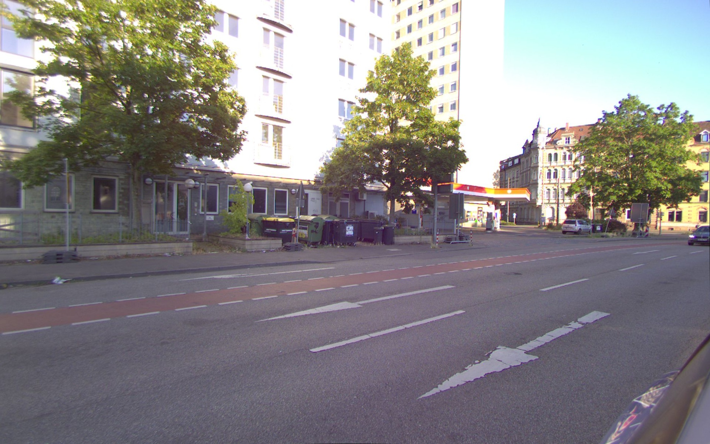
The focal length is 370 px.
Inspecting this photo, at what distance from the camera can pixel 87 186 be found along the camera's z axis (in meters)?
16.3

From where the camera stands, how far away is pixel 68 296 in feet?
23.3

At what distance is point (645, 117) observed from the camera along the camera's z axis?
140 feet

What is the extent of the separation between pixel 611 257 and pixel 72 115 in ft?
70.6

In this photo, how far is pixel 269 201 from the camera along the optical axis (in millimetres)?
22530

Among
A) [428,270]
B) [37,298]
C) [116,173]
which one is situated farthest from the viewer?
[116,173]

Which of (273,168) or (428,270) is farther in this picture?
(273,168)

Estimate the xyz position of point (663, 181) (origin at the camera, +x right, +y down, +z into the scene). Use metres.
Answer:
(38.53, -4.30, 45.09)

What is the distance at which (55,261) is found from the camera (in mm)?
10763

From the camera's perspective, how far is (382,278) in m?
9.42

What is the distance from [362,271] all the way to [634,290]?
6.42m

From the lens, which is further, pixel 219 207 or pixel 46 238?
pixel 219 207

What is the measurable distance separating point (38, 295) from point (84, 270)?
300 centimetres

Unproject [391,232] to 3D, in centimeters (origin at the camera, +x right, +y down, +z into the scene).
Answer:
(228, 79, 2035)

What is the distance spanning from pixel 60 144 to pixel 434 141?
16960 mm

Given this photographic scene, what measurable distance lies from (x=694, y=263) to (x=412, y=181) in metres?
14.2

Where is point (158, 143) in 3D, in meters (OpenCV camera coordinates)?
(-6.27, -2.34, 12.00)

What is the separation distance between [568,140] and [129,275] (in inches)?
3523

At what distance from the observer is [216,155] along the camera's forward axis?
13.4 m

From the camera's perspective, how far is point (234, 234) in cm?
1716

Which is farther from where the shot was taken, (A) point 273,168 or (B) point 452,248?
(A) point 273,168

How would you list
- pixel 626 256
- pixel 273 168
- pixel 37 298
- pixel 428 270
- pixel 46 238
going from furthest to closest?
pixel 273 168 > pixel 626 256 > pixel 46 238 > pixel 428 270 > pixel 37 298

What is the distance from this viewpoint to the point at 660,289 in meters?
8.12
